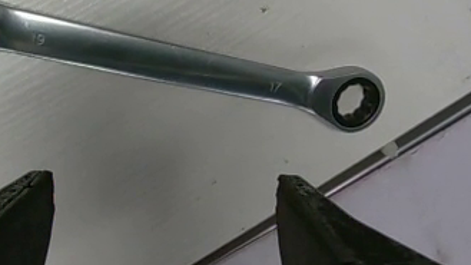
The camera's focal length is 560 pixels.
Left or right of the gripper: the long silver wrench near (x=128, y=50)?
left
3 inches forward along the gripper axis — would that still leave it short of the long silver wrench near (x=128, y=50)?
yes
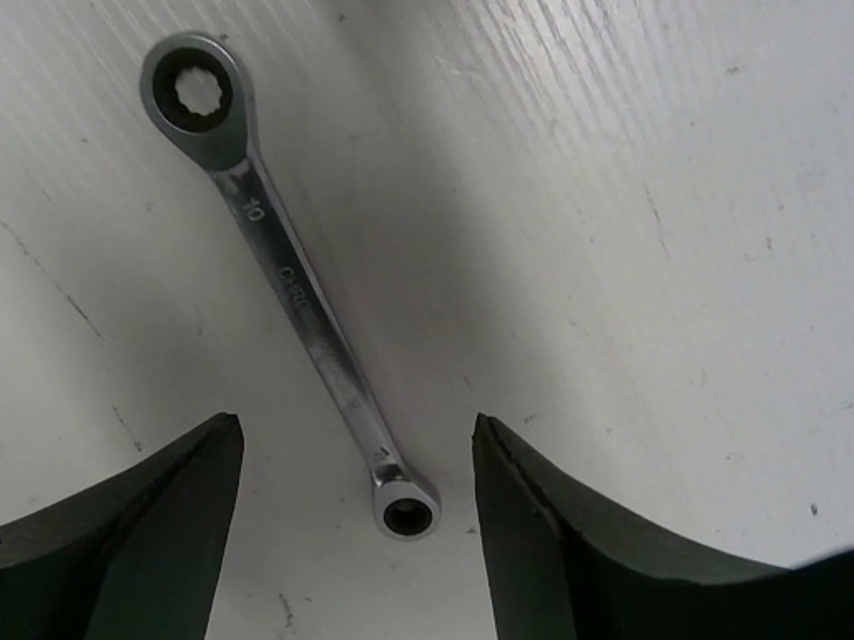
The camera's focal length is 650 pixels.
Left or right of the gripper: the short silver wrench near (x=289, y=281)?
left
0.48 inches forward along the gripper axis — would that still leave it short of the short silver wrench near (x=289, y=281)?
yes
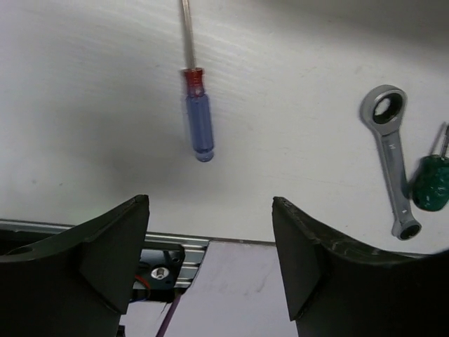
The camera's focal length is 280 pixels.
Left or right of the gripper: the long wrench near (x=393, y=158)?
right
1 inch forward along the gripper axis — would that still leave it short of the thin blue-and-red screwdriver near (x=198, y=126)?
yes
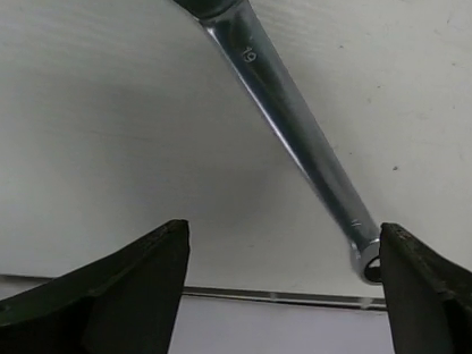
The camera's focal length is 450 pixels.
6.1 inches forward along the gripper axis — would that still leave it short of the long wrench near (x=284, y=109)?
no
